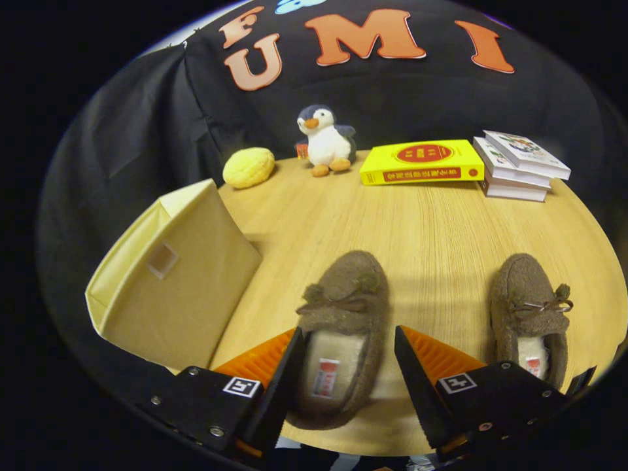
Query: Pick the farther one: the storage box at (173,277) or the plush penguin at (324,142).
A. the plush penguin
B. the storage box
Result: A
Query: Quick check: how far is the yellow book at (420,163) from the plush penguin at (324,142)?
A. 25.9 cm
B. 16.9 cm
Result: A
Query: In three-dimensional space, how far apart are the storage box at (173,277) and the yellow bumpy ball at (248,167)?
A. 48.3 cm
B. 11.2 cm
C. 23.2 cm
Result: A
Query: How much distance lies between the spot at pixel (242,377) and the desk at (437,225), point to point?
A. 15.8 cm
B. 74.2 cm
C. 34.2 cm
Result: C
